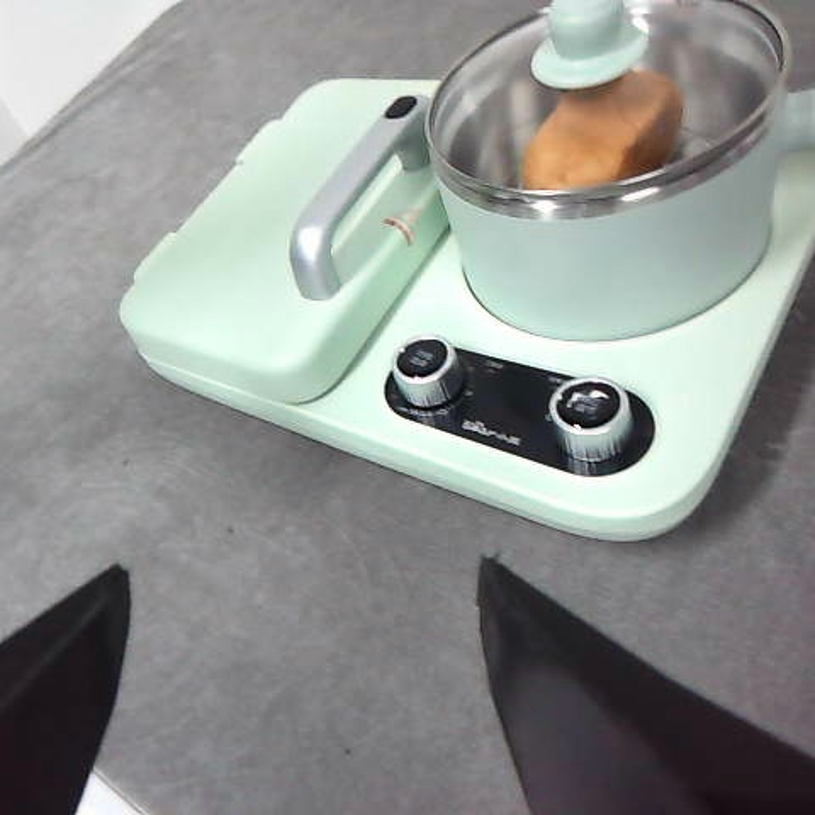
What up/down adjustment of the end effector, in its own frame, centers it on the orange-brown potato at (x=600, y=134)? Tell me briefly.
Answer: It's 6.0 centimeters up.
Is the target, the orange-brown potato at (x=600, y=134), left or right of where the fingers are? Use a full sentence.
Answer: The orange-brown potato at (x=600, y=134) is positioned to the gripper's right.
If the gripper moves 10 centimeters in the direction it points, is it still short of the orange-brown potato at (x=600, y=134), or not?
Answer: Yes.
